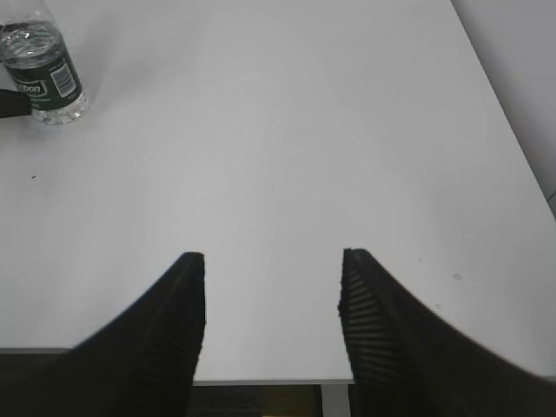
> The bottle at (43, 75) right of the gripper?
no
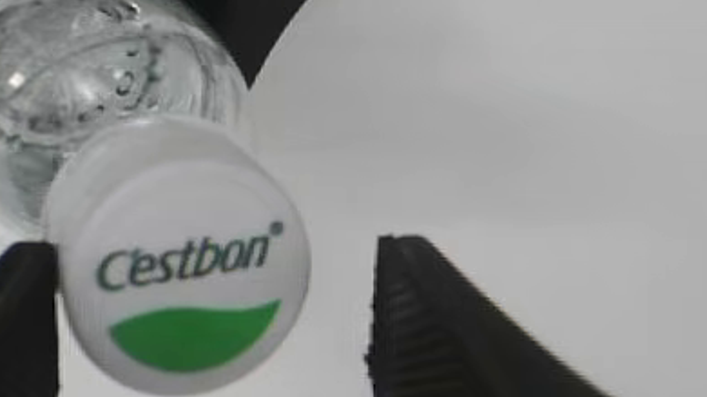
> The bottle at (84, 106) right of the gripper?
no
